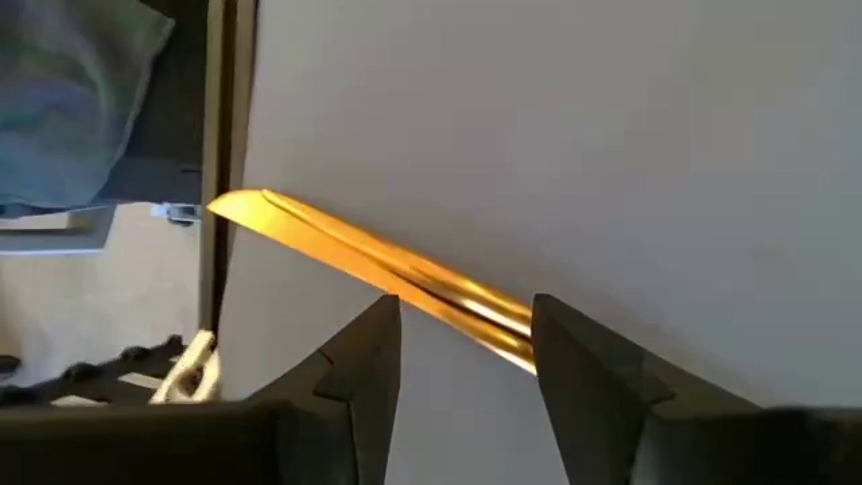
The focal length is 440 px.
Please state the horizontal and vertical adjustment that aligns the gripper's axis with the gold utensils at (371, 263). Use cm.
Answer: left: 2.9 / up: 0.2
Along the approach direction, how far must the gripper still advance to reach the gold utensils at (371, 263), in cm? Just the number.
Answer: 3.0
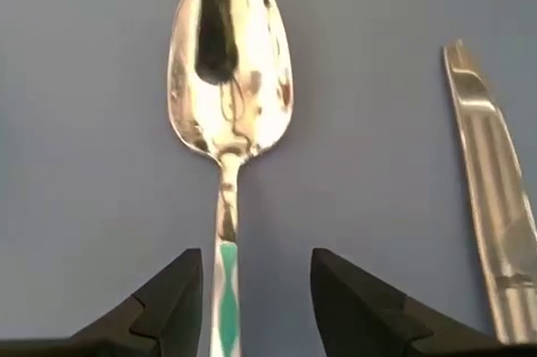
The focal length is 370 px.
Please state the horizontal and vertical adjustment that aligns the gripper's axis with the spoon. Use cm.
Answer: left: 1.0 / up: 5.5
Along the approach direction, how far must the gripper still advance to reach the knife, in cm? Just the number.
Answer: 0.7
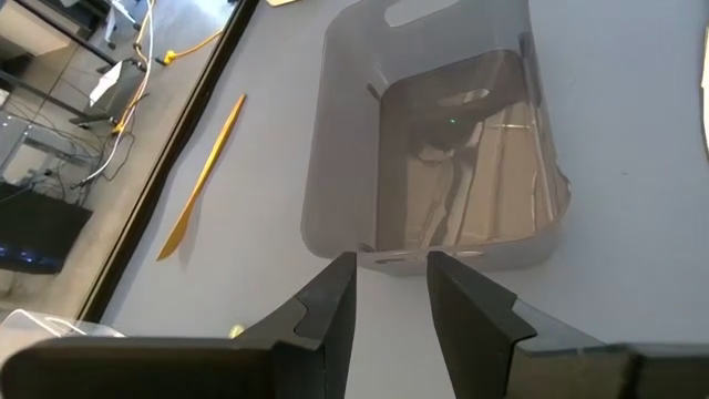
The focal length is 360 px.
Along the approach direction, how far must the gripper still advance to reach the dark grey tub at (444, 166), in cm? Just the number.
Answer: 17.2
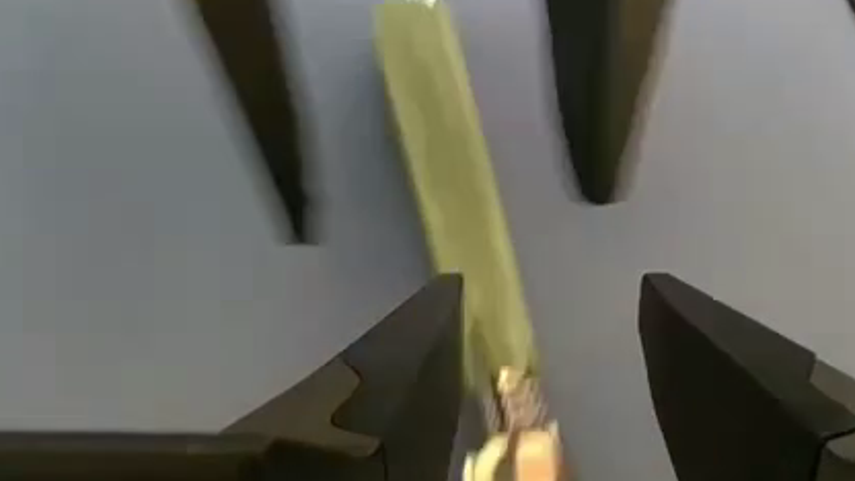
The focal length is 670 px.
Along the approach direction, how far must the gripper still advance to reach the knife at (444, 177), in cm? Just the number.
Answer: 2.9
